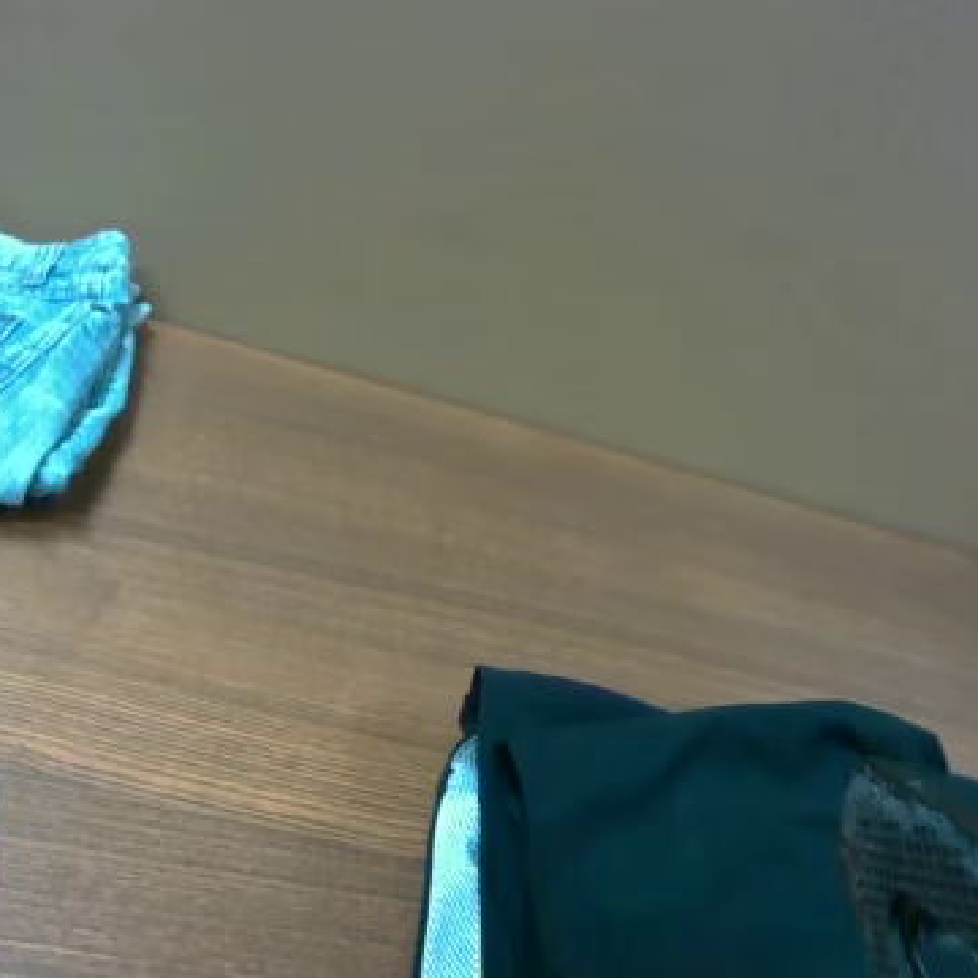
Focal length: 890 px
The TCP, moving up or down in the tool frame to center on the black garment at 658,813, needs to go 17 cm down.
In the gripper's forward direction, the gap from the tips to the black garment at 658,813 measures 16 cm.
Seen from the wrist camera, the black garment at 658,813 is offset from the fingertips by 9 cm to the right.
